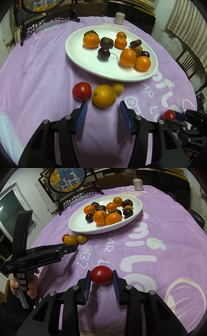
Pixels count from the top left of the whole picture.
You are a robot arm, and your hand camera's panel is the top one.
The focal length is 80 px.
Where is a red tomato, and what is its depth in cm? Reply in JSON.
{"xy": [81, 91], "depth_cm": 11.1}
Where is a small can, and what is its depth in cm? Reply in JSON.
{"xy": [119, 18], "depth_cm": 38.7}
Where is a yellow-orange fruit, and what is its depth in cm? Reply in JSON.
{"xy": [104, 96], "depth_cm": 10.6}
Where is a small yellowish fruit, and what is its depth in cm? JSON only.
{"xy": [118, 88], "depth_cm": 12.8}
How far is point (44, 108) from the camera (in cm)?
10.4
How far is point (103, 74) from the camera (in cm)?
12.1
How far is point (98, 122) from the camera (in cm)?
11.3
